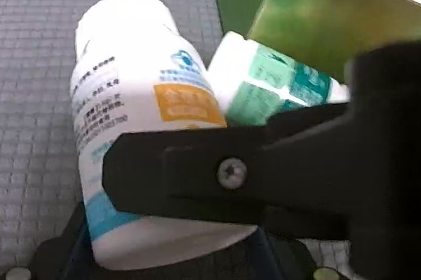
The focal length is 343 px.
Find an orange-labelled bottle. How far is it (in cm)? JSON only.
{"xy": [142, 116], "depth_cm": 9.1}
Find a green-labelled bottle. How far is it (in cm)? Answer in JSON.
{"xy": [264, 88], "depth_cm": 12.7}
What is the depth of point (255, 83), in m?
0.128
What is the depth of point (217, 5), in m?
0.200
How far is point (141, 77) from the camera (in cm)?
9.8
